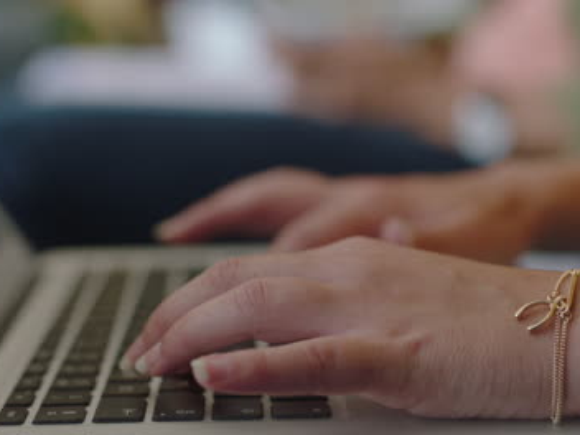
Q: Give me the depth of the gold bracelet @ (559, 333).
A: 343 mm.
Q: For this image, determine the depth of the keyboard key @ (300, 409).
A: About 344 mm from the camera.
Q: The keyboard key @ (300, 409) to the spot at pixel (392, 351), how far?
A: Close to 32 mm.
Q: How far into the scene is the laptop keyboard @ (129, 386), counting from the camera?
A: It's roughly 363 mm from the lens.
Q: How far is the spot at pixel (392, 351) from where the picture was taken?
A: That's 336 mm.
Q: What is the depth value of the spot at pixel (513, 364)?
A: Estimated at 339 mm.
Q: Give the depth of the spot at pixel (434, 312) relative to the camera.
A: About 352 mm from the camera.
